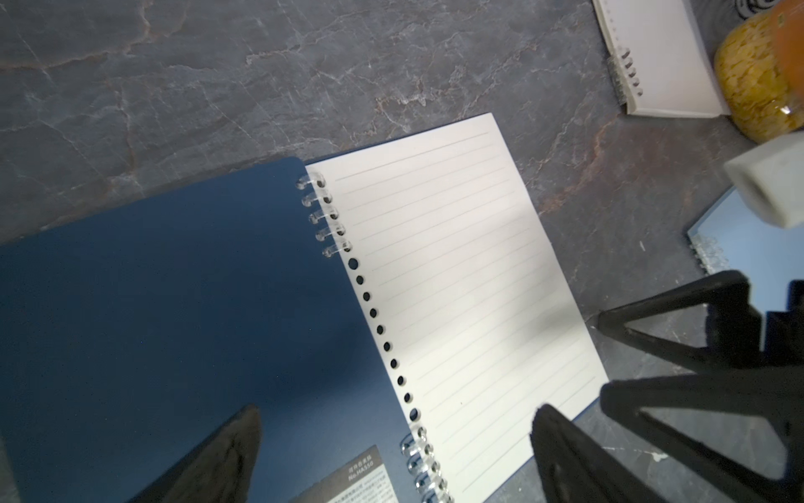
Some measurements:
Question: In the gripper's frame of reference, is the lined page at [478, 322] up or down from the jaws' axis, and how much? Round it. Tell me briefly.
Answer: Move 3 centimetres down.

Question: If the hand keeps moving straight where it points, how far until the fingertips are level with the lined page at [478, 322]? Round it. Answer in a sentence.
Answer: The along-axis distance from the fingertips to the lined page at [478, 322] works out to 8 centimetres.

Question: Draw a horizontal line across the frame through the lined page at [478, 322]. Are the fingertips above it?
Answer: No.

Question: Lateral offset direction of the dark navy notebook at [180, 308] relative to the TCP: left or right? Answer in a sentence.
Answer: The lateral correction needed for the dark navy notebook at [180, 308] is to the left.

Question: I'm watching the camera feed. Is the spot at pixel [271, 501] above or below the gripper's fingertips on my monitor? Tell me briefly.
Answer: In the photo, the spot at pixel [271, 501] is below the gripper's fingertips.

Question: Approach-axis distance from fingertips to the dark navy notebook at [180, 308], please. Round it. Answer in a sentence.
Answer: The axial distance from the jaws to the dark navy notebook at [180, 308] is 4 centimetres.

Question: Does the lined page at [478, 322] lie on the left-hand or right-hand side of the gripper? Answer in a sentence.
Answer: To grasp the lined page at [478, 322], the jaws have to slide right.

